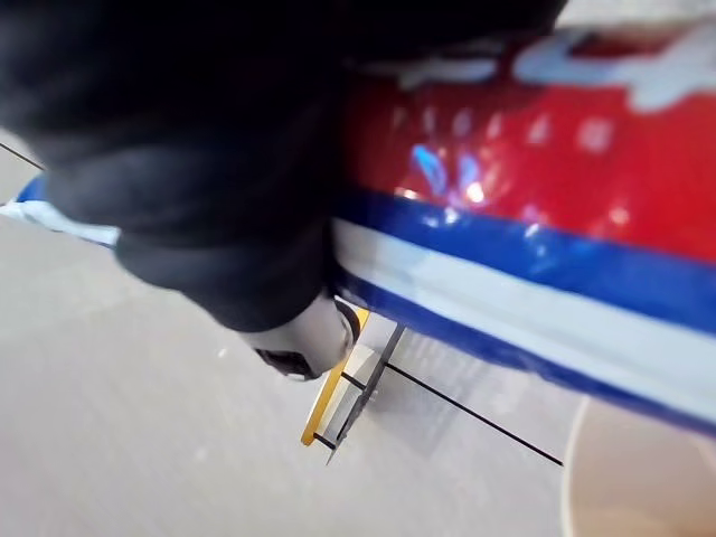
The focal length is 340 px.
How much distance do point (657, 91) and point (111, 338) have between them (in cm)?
76.8

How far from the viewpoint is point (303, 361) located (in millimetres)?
94

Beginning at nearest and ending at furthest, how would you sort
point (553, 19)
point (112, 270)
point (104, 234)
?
point (553, 19) < point (104, 234) < point (112, 270)

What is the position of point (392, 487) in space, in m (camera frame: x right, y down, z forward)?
(0.071, 0.340, 0.554)

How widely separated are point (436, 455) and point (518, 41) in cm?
55.0

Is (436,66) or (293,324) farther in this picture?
(293,324)

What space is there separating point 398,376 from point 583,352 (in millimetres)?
464

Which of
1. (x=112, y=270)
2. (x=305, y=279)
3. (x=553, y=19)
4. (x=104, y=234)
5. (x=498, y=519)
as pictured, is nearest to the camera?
(x=553, y=19)

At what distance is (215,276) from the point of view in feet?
0.21

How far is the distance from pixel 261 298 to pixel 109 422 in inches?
31.23

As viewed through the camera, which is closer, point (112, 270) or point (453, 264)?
point (453, 264)

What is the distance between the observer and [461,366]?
0.45m

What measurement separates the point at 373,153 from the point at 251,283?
0.04m

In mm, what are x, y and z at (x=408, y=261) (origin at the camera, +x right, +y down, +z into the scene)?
(12, -4, 67)

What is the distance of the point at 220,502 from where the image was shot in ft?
2.13

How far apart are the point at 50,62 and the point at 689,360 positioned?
0.09m

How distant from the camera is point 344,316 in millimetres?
95

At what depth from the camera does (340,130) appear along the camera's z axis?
2.61 inches

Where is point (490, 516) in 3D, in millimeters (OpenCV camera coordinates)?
(206, 343, 488)

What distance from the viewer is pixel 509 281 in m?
0.06

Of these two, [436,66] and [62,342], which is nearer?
[436,66]

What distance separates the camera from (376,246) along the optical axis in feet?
0.23

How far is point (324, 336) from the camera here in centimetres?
9.1
